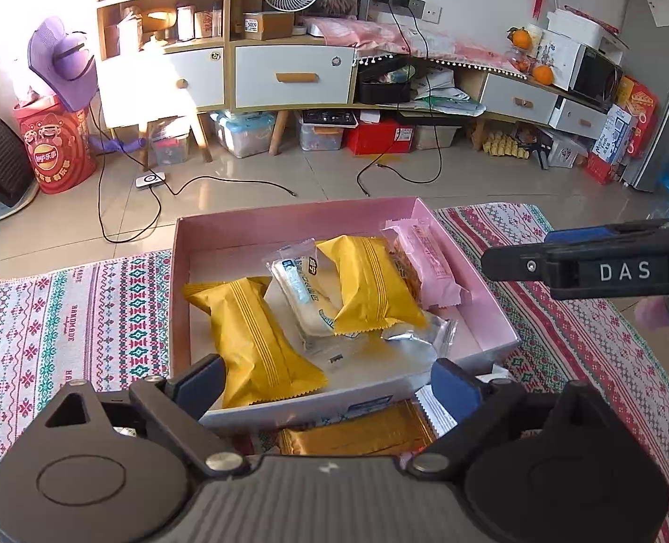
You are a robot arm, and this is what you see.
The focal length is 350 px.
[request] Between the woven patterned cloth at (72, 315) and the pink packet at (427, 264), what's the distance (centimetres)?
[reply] ~32.9 centimetres.
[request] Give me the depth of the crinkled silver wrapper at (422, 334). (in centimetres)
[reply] ~27.0 centimetres.
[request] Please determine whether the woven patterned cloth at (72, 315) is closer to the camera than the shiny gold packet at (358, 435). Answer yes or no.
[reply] No.
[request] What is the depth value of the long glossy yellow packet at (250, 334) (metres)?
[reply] ~0.226 metres.
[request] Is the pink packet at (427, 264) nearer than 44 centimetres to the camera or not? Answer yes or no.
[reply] Yes.
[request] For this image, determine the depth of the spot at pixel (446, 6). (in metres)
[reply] ~1.093 metres.
